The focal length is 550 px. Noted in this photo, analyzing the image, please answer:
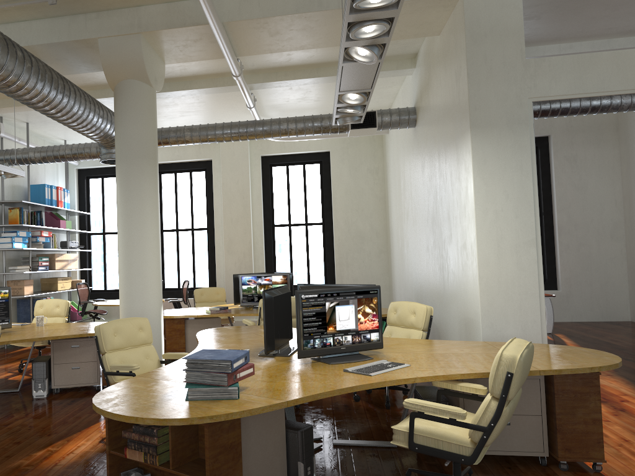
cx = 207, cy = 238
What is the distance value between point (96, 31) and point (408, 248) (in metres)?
6.26

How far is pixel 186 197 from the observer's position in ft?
65.1

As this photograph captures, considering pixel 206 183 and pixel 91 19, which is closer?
pixel 91 19

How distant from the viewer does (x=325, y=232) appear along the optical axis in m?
12.7

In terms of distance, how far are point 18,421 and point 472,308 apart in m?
4.75

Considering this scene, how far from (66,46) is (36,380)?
3959 millimetres

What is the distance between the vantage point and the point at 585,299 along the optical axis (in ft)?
37.5

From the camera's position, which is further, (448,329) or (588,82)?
(448,329)

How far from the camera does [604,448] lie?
4.20m

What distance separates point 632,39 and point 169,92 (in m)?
6.66

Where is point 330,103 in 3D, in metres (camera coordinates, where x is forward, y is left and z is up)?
(10.43, -2.32, 2.56)

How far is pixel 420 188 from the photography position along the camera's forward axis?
822 centimetres

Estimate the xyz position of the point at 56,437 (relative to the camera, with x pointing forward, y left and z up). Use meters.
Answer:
(4.94, 1.35, -1.79)

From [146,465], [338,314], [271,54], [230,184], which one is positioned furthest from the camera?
[230,184]

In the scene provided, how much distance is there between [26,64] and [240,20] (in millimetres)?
2319

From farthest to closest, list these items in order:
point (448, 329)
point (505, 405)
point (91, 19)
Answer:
point (448, 329)
point (91, 19)
point (505, 405)

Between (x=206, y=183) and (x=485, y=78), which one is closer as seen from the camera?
(x=485, y=78)

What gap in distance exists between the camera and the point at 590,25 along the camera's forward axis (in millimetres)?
7199

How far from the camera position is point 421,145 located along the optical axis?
315 inches

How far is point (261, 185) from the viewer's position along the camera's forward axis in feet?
42.1

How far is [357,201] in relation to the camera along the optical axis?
12.4 metres

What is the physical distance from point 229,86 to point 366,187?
16.4 feet

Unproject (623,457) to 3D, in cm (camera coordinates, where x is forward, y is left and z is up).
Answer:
(401, -303, -160)
